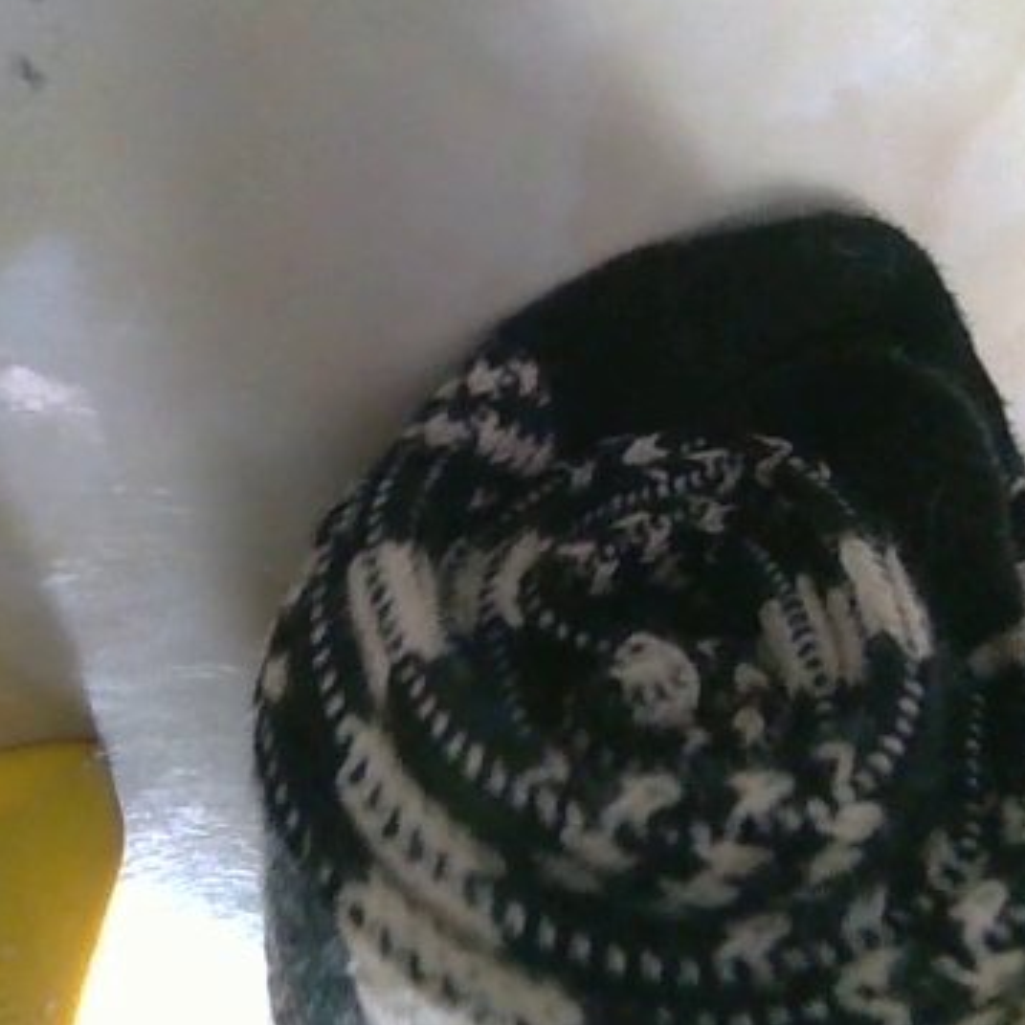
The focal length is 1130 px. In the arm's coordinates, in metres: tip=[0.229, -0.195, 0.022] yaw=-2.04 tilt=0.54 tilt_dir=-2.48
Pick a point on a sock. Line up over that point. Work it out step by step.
Sock: at (587, 839)
Where the gripper would land: (418, 675)
Error right in the picture ≈ -0.005 m, after correcting for the viewing angle (in raw pixels, the point is right of the landing spot)
Error up in the picture ≈ 0.027 m, after correcting for the viewing angle (in raw pixels, the point is below the landing spot)
Picture right, in the arm's axes = (cos(yaw), sin(yaw)) = (cos(-2.04), sin(-2.04)) = (-0.452, -0.892)
Picture up, in the arm's axes = (-sin(yaw), cos(yaw)) = (0.892, -0.452)
Move = error right × picture right + error up × picture up = -0.005 × (-0.452, -0.892) + 0.027 × (0.892, -0.452) = (0.026, -0.008) m
Goal = tip + move = (0.229, -0.195) + (0.026, -0.008) = (0.255, -0.203) m
Length of the move = √(0.026² + (-0.008)²) = 0.027 m
Lined up before the move (within 0.02 m)? 0.027 ≥ 0.02, so no
